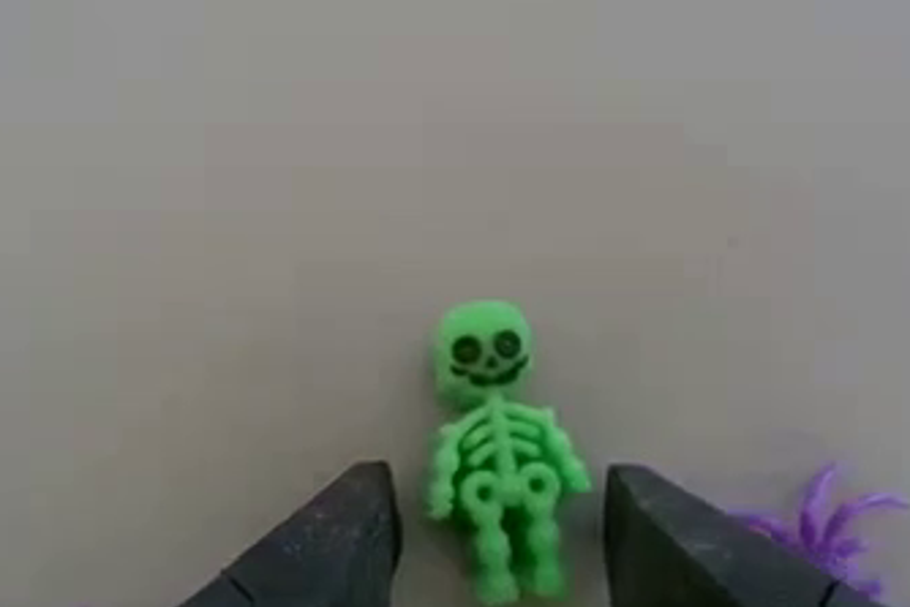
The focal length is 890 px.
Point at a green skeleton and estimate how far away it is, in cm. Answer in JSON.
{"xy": [494, 450], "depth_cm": 10.2}
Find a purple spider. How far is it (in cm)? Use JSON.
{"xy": [837, 532], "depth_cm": 10.6}
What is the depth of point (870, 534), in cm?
10.6
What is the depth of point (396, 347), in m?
0.11
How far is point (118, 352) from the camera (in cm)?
10.6
